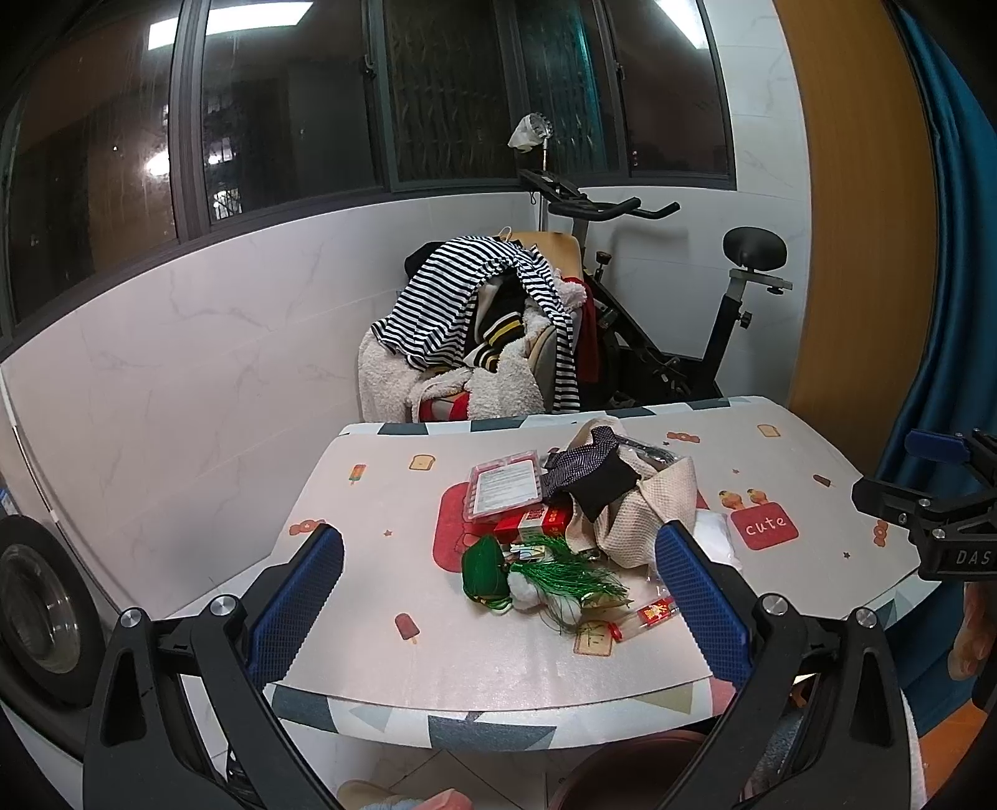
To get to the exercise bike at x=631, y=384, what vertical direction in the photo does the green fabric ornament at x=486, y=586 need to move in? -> up
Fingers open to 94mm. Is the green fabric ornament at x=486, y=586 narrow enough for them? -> yes
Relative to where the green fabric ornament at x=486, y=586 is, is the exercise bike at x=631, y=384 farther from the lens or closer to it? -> farther
